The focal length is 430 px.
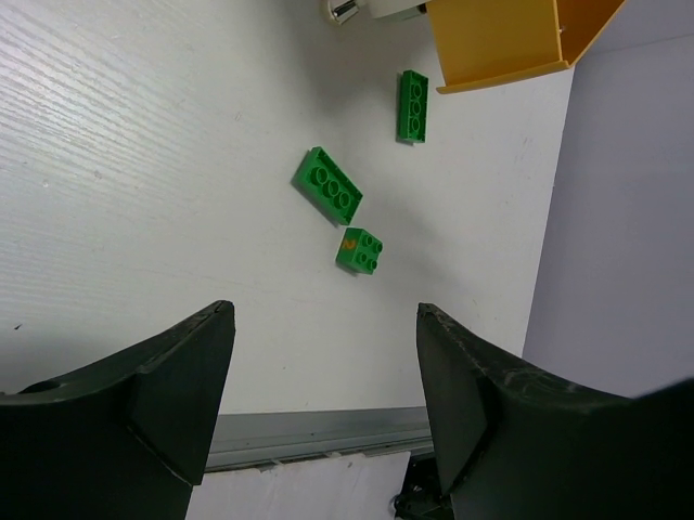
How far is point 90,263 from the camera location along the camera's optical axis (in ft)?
0.753

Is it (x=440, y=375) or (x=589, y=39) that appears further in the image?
(x=589, y=39)

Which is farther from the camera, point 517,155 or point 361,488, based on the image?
point 517,155

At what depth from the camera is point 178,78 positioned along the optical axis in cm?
25.3

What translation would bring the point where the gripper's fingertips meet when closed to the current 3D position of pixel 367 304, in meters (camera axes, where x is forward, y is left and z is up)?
(0.260, -0.033, -0.022)

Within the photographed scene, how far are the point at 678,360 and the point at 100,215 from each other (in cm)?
80.5

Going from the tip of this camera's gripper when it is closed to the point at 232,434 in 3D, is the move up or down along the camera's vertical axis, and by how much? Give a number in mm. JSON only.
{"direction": "down", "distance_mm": 111}

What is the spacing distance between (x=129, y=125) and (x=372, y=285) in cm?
25.1

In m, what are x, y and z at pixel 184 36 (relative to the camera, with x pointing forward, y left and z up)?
(0.253, 0.092, 0.137)

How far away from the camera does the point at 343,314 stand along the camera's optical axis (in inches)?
15.17

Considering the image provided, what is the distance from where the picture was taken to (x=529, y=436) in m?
0.060

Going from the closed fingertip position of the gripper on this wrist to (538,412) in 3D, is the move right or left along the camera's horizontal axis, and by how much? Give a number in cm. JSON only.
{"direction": "right", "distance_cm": 3.3}

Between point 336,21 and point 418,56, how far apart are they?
12.5 cm

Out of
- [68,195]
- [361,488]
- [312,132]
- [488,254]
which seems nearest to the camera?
[68,195]

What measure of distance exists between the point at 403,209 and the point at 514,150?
29.0cm

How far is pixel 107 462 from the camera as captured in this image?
0.229ft

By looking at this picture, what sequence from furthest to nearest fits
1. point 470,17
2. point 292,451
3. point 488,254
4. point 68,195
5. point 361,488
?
point 488,254, point 361,488, point 292,451, point 470,17, point 68,195

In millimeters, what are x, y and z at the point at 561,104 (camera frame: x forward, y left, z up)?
(757, -399, 287)

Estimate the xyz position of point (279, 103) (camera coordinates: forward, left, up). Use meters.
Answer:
(0.308, 0.043, 0.117)

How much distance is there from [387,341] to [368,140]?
202 mm

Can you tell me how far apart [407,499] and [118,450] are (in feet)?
1.598

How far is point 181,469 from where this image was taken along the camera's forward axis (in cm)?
10.2

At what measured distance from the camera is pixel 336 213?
348 mm

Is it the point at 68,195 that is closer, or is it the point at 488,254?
the point at 68,195

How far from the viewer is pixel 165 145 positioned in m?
0.252

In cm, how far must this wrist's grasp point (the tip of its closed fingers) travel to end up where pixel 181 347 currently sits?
5.8

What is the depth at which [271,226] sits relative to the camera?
1.036ft
